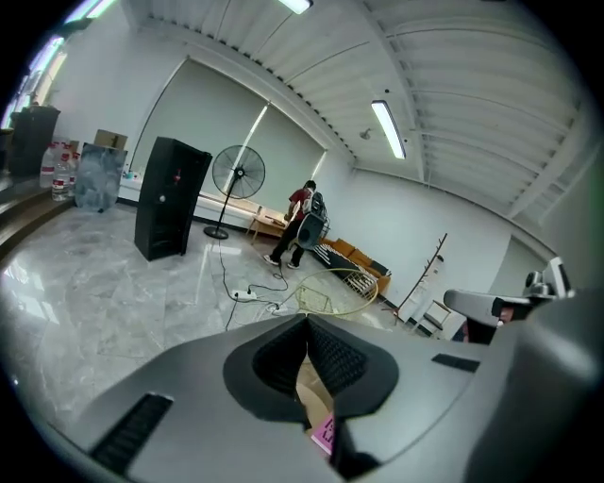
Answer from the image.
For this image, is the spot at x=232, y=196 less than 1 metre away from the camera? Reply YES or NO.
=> NO.
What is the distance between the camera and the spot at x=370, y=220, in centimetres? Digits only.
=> 308.3
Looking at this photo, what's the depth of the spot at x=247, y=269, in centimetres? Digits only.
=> 166.0
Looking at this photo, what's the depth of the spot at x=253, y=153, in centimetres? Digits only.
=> 181.9
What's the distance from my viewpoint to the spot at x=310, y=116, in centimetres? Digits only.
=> 222.9
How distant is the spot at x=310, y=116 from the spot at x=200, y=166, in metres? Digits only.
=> 2.365
